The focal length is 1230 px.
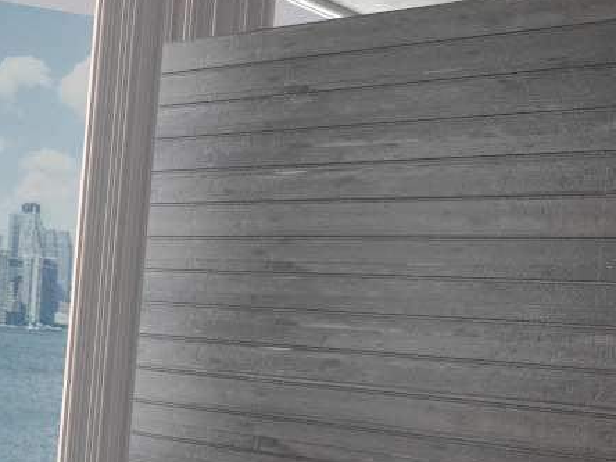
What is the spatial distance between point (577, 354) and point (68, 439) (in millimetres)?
2364

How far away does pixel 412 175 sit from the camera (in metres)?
4.03

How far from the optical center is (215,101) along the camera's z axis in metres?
4.63

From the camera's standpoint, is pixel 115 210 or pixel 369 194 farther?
pixel 115 210

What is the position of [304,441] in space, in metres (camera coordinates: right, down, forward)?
(-0.01, 0.72, 4.15)

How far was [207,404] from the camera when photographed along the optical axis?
14.6ft

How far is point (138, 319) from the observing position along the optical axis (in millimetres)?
5361

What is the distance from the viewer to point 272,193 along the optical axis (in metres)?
4.39

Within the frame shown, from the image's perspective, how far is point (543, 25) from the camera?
12.5 ft

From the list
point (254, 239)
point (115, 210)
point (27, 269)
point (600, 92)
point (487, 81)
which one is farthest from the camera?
point (27, 269)

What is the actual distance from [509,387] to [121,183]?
88.1 inches

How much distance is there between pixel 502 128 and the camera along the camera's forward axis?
384 cm

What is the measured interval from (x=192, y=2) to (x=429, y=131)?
201 centimetres

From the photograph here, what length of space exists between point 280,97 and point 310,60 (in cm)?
17

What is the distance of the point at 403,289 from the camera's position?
3988 mm

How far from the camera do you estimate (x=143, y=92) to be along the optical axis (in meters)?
5.39

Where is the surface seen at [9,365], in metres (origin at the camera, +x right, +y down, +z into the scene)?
(-8.13, 3.65, 33.01)

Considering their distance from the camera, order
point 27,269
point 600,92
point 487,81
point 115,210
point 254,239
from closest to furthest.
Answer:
point 600,92
point 487,81
point 254,239
point 115,210
point 27,269

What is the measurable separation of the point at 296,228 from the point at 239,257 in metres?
0.27

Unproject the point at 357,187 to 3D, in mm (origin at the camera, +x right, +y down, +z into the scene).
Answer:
(164, -141, 4158)

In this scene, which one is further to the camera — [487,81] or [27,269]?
[27,269]

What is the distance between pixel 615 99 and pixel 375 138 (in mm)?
842
